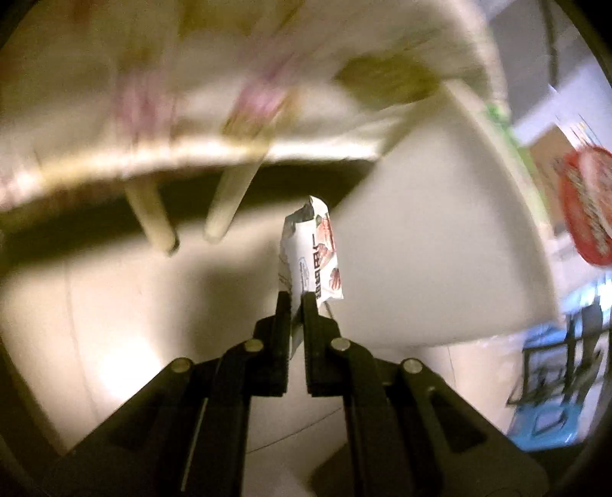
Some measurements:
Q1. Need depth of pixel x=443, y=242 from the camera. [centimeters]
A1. 17.8 cm

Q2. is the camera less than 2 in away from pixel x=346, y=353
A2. No

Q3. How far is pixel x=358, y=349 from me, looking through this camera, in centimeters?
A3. 7.2 cm

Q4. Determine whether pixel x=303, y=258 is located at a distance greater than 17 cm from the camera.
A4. No

